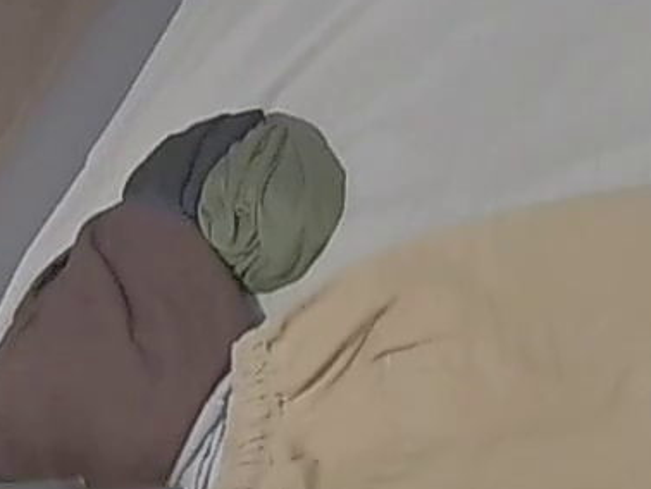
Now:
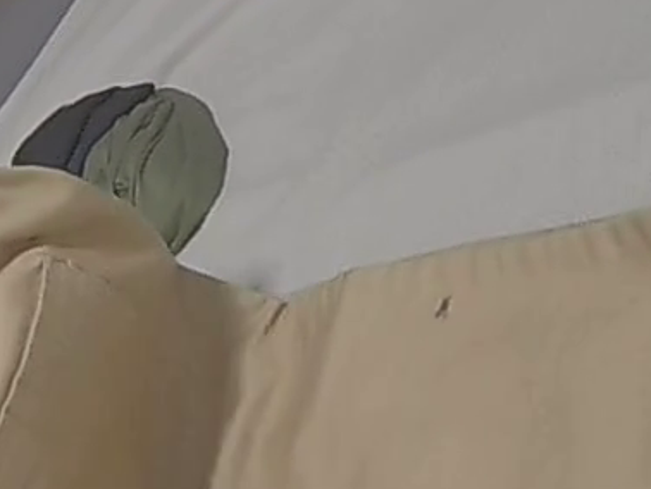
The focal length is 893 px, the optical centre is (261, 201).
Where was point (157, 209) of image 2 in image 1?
[280, 233]
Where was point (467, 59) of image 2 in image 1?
[585, 76]
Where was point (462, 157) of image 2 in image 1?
[590, 173]
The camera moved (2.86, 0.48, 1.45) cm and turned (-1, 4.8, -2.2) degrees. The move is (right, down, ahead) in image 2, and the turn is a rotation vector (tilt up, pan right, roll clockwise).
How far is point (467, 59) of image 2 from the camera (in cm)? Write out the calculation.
Match in image 1: (585, 76)
Lens distortion: too large to triangulate
Estimated depth ≈ 44.0 cm
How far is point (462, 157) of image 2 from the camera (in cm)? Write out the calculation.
Match in image 1: (590, 173)
Lens distortion: too large to triangulate
Estimated depth ≈ 39.6 cm
